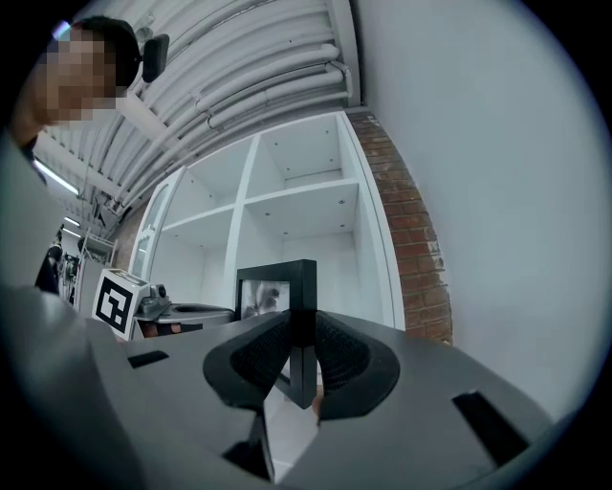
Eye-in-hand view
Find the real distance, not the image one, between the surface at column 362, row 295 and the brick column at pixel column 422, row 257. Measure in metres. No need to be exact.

0.30 metres

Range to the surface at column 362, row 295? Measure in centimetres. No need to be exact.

36 centimetres

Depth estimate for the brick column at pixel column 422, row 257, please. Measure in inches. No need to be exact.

18 inches

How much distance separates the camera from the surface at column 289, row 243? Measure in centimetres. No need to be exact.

52 centimetres

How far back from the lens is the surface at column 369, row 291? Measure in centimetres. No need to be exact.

27 centimetres

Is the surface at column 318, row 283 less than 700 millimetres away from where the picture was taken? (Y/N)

Y

